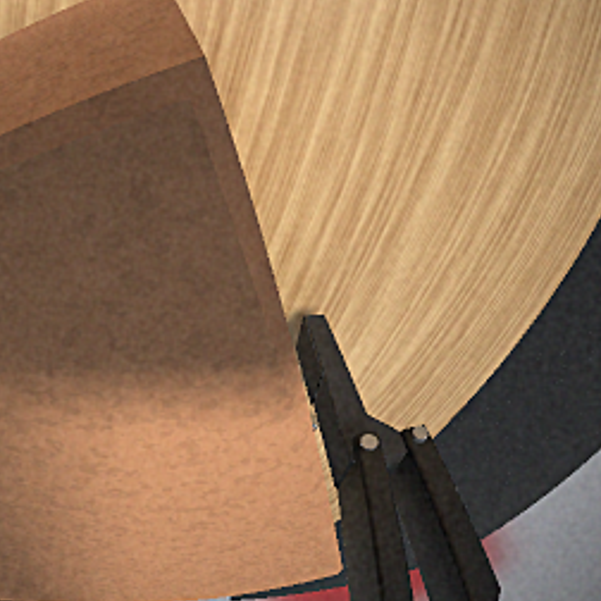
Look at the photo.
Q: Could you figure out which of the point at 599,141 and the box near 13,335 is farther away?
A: Farther: the point at 599,141
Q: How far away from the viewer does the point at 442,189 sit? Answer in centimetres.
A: Close to 14.0 cm.
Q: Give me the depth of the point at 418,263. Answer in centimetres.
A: 15.9 cm from the camera.
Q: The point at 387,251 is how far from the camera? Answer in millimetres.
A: It's about 150 mm away.
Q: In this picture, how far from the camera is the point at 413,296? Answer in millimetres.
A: Close to 170 mm.
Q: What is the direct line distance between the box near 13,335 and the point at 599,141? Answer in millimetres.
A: Around 198 mm, point to point.
